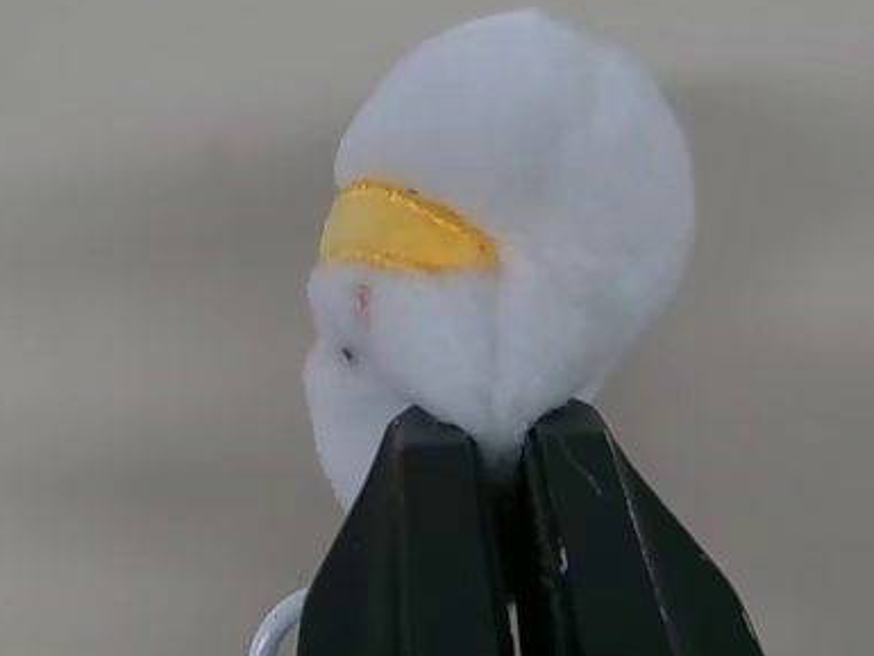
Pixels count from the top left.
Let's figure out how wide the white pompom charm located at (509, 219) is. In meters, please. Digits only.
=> 0.043
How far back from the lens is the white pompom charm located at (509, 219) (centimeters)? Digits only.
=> 8.7
